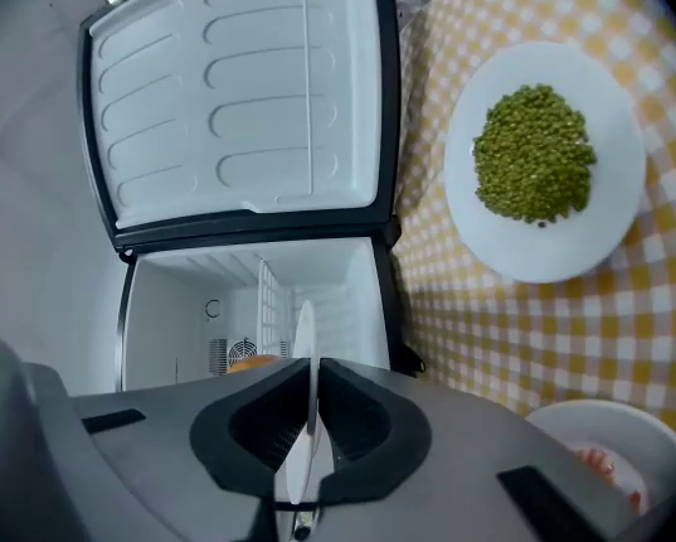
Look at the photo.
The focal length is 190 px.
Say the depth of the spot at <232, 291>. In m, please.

about 0.441 meters

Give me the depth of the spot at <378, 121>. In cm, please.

about 17.2 centimeters

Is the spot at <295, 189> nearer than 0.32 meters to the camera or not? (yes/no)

yes

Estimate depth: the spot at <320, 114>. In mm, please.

about 176 millimeters

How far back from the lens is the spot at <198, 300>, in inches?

about 16.0 inches

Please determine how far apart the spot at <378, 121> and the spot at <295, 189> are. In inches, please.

about 4.8 inches

